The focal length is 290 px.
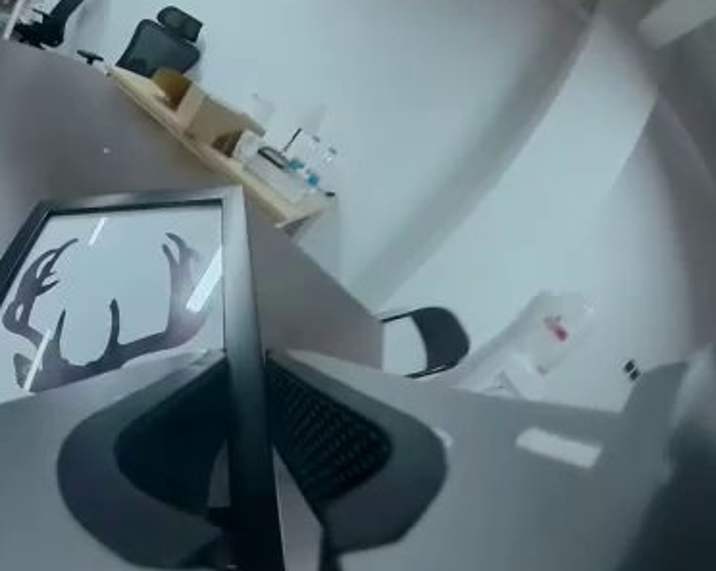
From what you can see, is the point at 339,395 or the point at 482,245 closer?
the point at 339,395

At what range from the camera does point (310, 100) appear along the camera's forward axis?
1402mm

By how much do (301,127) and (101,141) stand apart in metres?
1.044

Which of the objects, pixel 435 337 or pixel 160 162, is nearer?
pixel 160 162

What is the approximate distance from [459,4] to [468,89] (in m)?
0.482

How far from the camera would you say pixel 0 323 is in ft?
0.247

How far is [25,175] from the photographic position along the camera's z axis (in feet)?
0.501

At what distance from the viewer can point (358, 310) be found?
2.066 feet

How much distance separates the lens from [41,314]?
0.085 meters

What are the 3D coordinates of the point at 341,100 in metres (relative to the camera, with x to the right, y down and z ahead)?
(-0.034, -0.990, 1.399)

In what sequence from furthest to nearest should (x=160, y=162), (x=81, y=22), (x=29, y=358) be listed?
(x=81, y=22) → (x=160, y=162) → (x=29, y=358)

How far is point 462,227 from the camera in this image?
141.2cm

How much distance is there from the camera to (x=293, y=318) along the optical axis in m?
0.408

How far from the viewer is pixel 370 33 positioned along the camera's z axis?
1248 mm

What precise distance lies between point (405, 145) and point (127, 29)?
228.6 centimetres

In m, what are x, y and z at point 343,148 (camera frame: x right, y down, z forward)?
(-0.048, -0.738, 1.497)

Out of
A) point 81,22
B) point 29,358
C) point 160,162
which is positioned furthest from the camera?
point 81,22

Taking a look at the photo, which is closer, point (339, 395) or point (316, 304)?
point (339, 395)

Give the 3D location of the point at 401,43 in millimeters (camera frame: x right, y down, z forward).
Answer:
(327, -1242, 1266)

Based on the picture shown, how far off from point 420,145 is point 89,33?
2.912 meters

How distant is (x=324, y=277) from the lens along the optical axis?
61.4cm

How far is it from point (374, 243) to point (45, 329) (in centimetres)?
163.4

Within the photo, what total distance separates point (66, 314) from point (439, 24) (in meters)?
1.874
